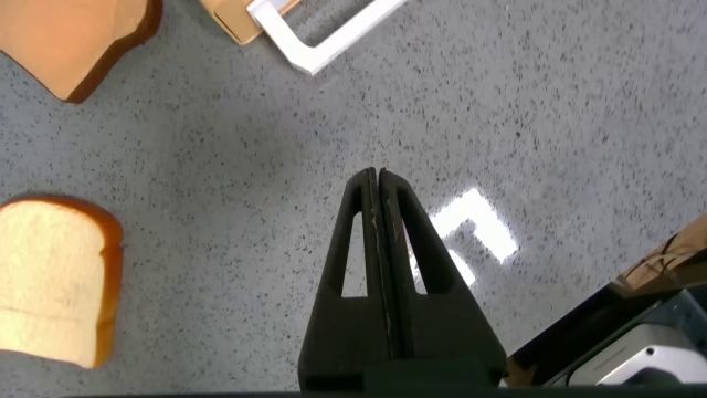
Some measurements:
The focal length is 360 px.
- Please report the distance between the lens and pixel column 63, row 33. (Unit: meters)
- 0.262 m.
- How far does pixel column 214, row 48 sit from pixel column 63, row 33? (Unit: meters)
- 0.107 m.
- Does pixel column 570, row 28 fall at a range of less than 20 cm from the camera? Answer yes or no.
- No.
